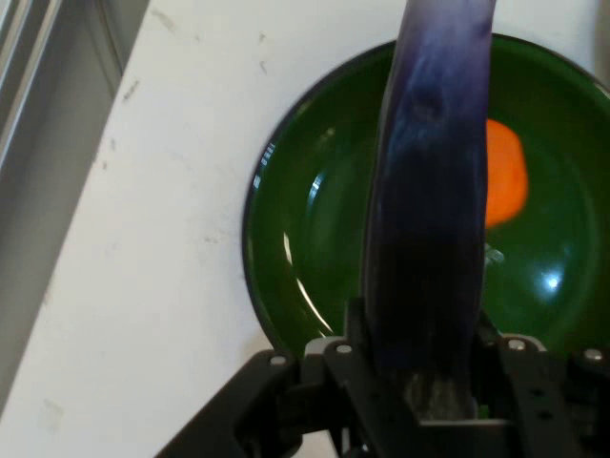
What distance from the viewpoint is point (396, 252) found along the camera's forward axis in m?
0.16

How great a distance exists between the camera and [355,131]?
0.35 metres

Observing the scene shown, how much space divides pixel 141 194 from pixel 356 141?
15.1 centimetres

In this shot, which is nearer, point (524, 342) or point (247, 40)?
point (524, 342)

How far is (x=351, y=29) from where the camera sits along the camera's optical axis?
365mm

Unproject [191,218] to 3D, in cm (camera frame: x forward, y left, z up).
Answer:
(38.2, 7.6, 0.7)

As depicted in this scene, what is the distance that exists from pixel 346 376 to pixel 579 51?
288 mm

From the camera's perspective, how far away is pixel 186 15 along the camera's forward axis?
39.6 cm

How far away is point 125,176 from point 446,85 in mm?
286

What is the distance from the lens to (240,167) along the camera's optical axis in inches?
14.81

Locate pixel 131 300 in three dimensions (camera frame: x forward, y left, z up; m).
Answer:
(0.387, 0.117, -0.048)

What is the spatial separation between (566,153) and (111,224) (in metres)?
0.29

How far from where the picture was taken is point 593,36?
0.33 meters

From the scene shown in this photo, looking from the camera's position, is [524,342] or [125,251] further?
[125,251]

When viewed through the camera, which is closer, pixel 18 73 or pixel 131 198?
pixel 131 198

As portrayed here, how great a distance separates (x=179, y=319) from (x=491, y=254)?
19.9cm

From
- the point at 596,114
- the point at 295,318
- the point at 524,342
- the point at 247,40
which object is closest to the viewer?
the point at 524,342

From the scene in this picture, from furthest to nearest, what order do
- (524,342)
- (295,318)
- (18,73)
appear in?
(18,73)
(295,318)
(524,342)

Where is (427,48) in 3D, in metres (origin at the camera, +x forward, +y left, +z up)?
(0.162, -0.034, 0.050)

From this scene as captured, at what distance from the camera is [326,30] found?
0.37 metres

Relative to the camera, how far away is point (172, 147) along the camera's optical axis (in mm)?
389

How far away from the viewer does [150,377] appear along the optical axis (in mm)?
378

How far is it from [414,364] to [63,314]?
309 millimetres
